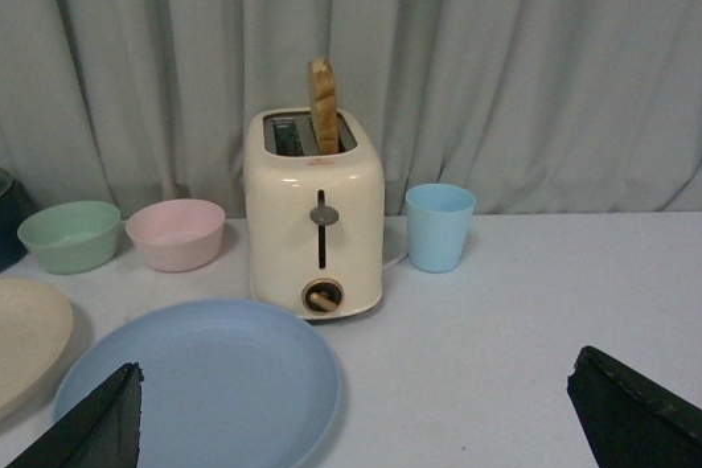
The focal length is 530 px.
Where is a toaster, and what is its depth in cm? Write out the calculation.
Location: (313, 202)
Edge pixels: (247, 217), (384, 210)
Size in pixels = √((384 − 247)² + (217 − 210)²) = 137 px
Physical size ≈ 12.7 cm
Depth = focal length × physical size ÷ size in pixels = 530 × 12.7 ÷ 137 = 49.1 cm
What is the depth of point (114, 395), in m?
0.09
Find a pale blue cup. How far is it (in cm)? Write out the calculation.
Location: (440, 251)
Edge pixels: (440, 184), (440, 271)
Size in pixels = 271 − 184 = 87 px
Physical size ≈ 10.2 cm
Depth = focal length × physical size ÷ size in pixels = 530 × 10.2 ÷ 87 = 62.1 cm
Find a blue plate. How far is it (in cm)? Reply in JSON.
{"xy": [243, 381], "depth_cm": 45.5}
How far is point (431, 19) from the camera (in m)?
0.58
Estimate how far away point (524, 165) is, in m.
0.67
